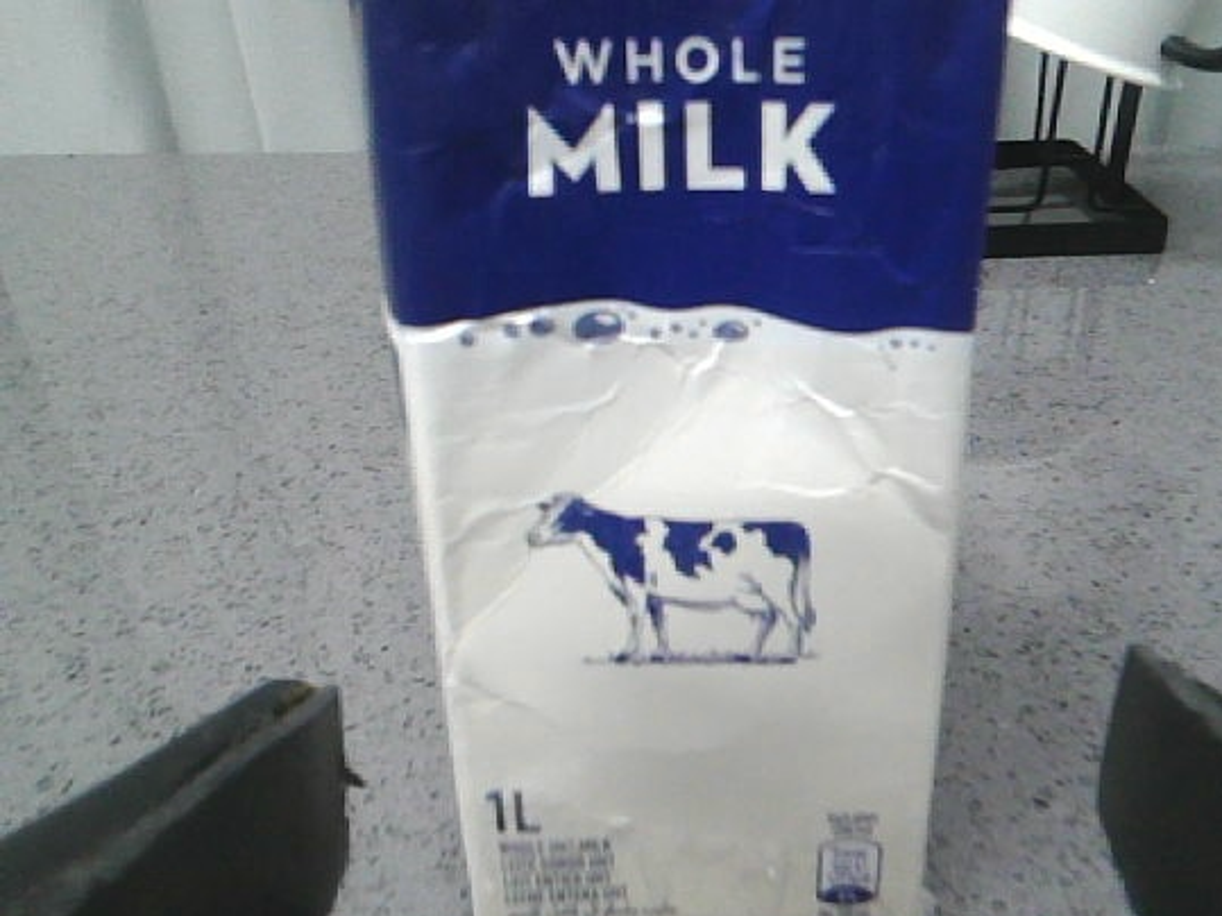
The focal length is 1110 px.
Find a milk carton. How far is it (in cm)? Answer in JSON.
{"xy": [683, 227], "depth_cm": 13.1}
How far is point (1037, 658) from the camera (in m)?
0.258
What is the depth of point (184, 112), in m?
0.609
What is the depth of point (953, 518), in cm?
15.0
